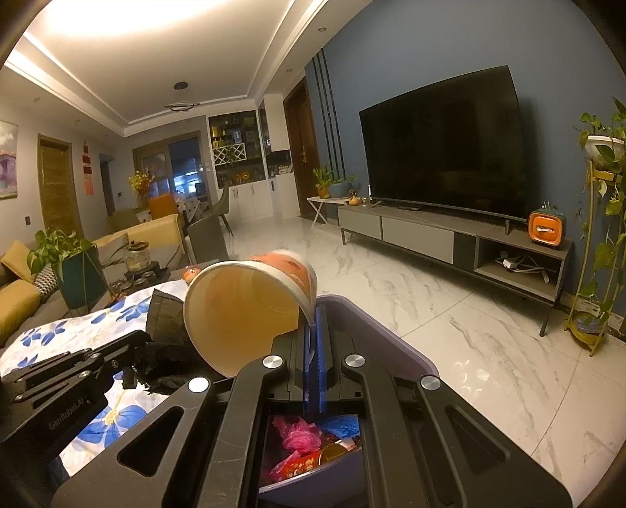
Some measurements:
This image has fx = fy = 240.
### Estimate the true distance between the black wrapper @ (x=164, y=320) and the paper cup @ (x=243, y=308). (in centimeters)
I'd say 6.8 centimeters.

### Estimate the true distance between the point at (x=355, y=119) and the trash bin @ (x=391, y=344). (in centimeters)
I'd say 252.9 centimeters.

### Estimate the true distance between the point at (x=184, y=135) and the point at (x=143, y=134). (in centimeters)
I'd say 92.9 centimeters.

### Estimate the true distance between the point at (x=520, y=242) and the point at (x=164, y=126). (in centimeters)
I'd say 553.0 centimeters.

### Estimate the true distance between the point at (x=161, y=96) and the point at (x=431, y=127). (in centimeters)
I'd say 399.0 centimeters.

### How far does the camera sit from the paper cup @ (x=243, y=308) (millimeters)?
The depth is 138 millimeters.

